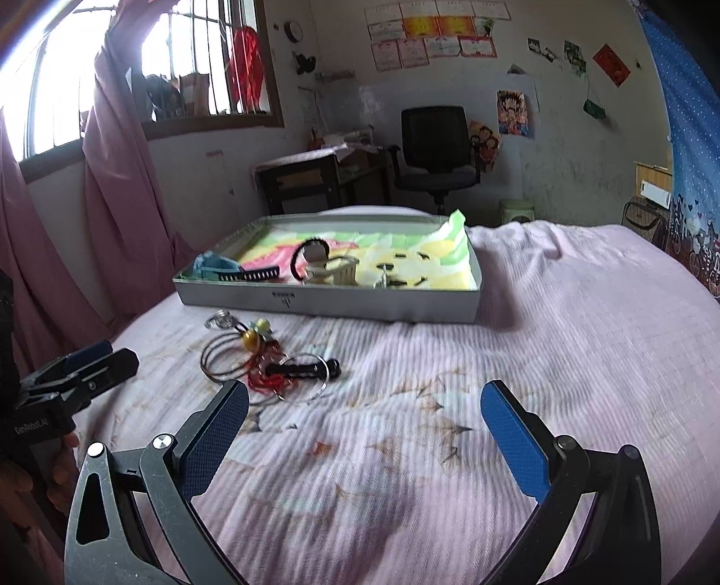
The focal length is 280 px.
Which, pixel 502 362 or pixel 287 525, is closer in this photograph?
pixel 287 525

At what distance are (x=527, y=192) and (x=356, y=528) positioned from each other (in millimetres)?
2318

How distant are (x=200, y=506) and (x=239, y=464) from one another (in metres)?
0.035

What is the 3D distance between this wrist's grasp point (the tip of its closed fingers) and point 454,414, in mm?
67

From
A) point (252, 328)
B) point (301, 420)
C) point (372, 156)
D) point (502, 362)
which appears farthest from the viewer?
point (372, 156)

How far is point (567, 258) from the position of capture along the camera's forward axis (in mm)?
366

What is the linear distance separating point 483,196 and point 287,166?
1.534 metres

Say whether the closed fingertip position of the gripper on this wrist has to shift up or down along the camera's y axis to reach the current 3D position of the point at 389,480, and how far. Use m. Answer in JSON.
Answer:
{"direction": "down", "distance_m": 0.054}

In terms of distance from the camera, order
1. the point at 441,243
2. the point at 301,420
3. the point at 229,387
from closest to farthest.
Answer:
the point at 229,387
the point at 301,420
the point at 441,243

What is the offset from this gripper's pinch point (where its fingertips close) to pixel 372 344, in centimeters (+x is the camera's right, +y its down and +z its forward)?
(0.8, -0.2, 9.9)

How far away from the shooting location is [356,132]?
158.4 cm

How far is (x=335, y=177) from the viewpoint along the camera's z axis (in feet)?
3.406

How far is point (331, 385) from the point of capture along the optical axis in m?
0.192

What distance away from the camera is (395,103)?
1.678 m

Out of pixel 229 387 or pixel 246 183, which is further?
pixel 246 183

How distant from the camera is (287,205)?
4.108 feet

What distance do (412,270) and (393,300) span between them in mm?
107

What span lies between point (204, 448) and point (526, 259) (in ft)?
1.437

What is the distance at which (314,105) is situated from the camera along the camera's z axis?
1564mm

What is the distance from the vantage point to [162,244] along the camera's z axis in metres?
0.587

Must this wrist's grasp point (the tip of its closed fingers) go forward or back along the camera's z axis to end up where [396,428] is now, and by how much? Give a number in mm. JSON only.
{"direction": "forward", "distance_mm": 20}

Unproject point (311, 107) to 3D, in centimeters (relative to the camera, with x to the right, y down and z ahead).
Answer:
(-34.9, -134.2, 153.0)

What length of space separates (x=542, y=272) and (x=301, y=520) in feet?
1.236

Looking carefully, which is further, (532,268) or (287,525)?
(532,268)

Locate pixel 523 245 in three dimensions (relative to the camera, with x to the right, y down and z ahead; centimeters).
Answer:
(28.9, -10.4, 42.7)

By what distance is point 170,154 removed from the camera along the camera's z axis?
66.5 centimetres

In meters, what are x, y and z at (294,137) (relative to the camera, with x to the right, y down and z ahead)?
(-0.398, -0.973, 1.373)
